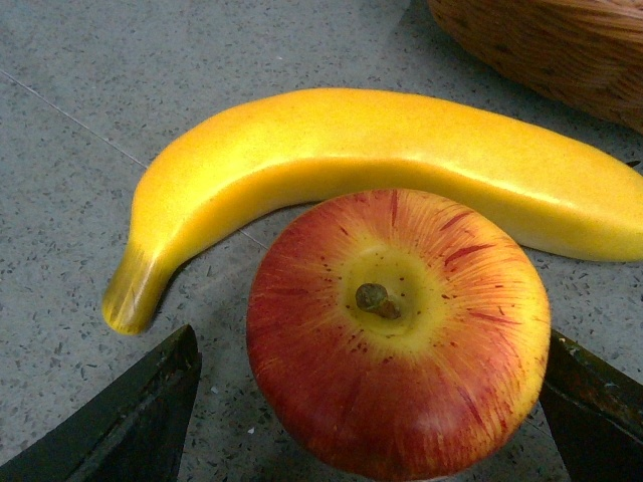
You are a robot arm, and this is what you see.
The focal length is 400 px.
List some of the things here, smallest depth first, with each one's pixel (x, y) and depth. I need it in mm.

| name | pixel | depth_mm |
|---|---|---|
| yellow banana | [551, 192] | 125 |
| brown wicker basket | [587, 55] | 142 |

